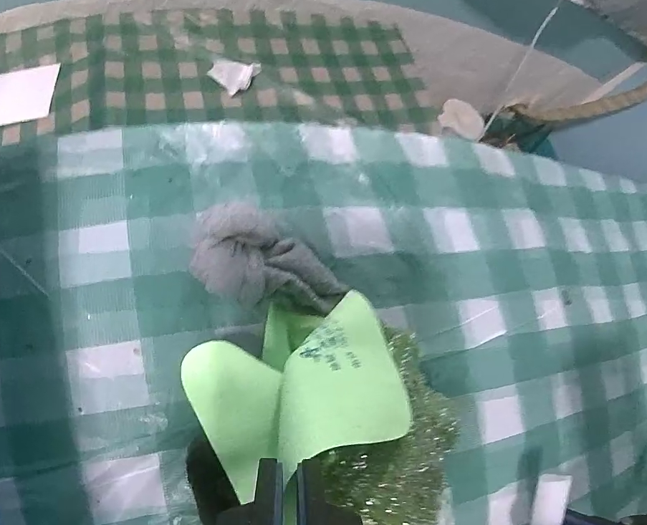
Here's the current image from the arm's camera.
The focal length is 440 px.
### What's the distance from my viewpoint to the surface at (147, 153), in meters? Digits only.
0.217

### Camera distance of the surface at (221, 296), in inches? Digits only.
8.0

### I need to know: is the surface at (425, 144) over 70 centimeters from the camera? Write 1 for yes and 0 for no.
0

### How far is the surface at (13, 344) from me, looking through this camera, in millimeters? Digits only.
162

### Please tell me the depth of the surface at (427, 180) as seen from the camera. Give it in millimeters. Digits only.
273

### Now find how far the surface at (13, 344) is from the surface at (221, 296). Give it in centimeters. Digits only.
10.3

